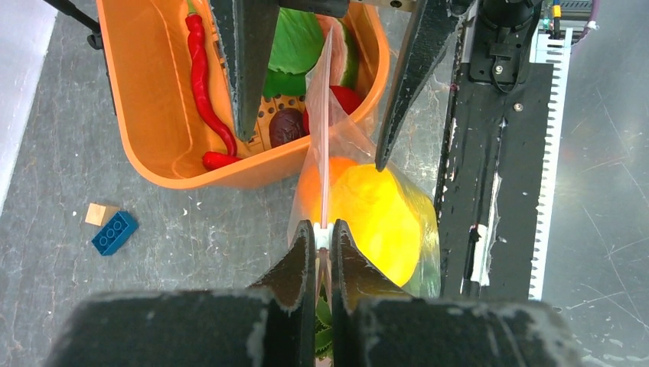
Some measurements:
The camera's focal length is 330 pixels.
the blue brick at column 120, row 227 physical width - 0.038 meters
